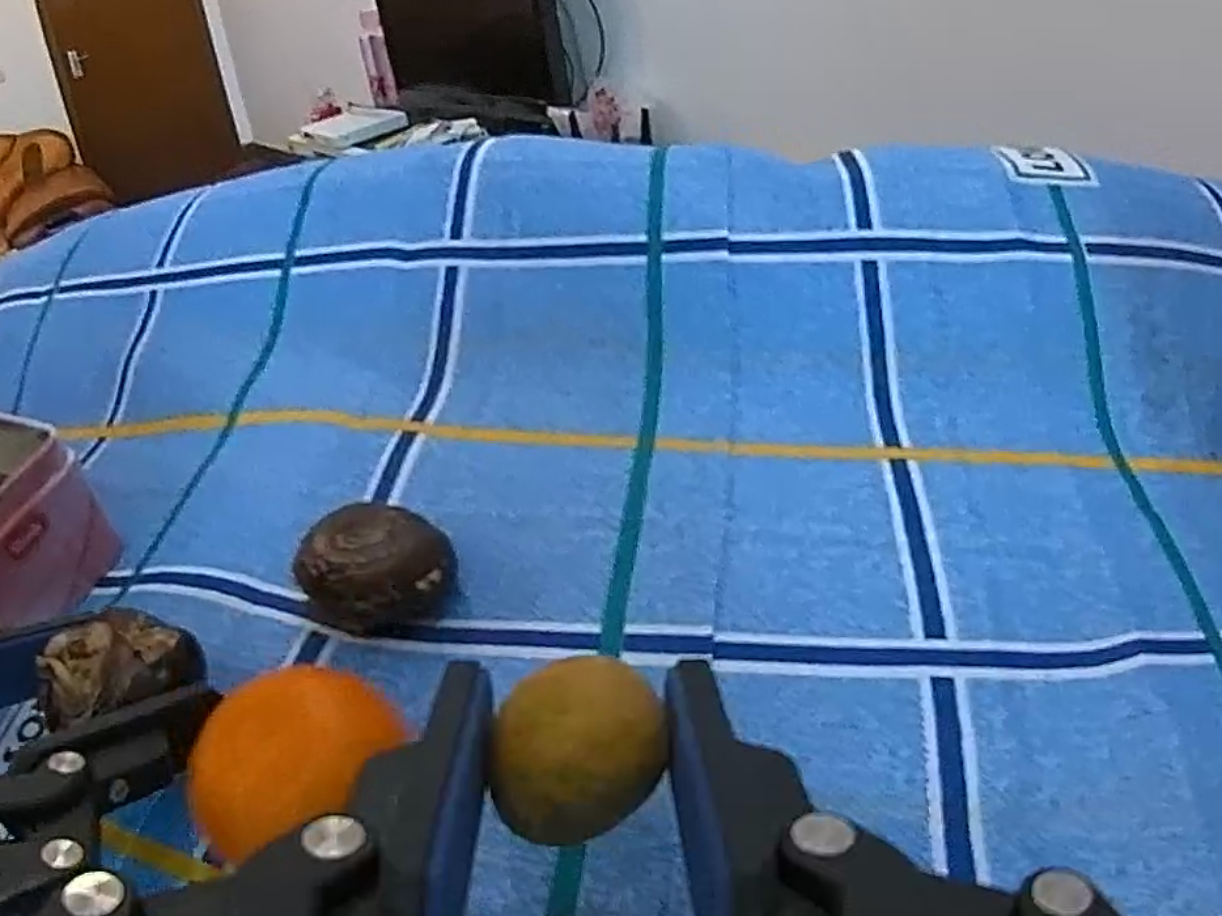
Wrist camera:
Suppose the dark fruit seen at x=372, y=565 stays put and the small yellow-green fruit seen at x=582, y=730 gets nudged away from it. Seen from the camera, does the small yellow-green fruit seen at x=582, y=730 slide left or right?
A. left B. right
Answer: B
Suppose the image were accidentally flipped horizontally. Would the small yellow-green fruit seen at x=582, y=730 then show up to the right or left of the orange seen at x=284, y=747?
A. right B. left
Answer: B
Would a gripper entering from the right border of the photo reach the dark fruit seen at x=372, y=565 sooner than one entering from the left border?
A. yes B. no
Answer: B
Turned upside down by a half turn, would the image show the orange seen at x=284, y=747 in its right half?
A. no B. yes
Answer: B
